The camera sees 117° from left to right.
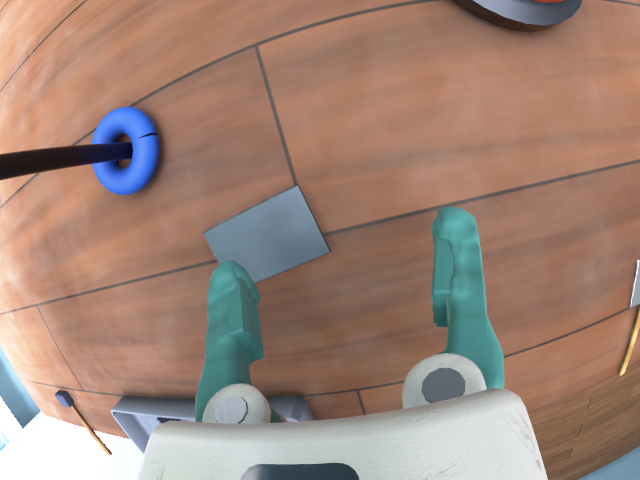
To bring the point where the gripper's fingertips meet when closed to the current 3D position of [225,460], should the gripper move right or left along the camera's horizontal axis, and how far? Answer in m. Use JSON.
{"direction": "left", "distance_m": 0.023}

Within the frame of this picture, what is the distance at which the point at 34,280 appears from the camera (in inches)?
9.42

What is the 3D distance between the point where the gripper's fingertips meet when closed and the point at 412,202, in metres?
0.071

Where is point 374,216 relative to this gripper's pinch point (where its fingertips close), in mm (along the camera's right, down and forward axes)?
(23, -20, 54)

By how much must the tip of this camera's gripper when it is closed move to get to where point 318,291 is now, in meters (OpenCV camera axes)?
(-0.008, 0.026, 0.071)

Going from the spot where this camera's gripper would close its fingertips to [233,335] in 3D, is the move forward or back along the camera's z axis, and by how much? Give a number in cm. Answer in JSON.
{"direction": "back", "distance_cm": 3.0}

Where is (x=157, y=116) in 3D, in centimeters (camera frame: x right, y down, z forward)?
(-10.6, -8.0, 17.5)

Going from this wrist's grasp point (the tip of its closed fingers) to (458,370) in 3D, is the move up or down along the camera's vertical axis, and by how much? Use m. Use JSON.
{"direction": "down", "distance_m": 0.021}

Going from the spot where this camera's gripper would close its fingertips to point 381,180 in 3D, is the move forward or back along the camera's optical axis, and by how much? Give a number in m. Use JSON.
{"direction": "forward", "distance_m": 0.047}

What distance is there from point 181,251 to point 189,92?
0.105 metres

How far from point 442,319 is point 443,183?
0.335ft

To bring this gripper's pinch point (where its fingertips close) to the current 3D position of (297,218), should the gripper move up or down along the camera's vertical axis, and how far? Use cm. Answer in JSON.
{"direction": "up", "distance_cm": 1.9}

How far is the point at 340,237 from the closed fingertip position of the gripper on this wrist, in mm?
60

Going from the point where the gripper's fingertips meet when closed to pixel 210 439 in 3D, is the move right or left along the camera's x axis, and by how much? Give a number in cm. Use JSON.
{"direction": "left", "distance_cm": 2.7}

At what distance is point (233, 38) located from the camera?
0.511ft

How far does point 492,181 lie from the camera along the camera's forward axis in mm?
161

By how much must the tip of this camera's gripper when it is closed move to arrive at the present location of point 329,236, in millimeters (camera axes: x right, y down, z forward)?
(-2, -9, 60)

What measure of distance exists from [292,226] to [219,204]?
48 millimetres

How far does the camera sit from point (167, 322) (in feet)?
0.720

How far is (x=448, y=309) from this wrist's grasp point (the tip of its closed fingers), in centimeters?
5.3
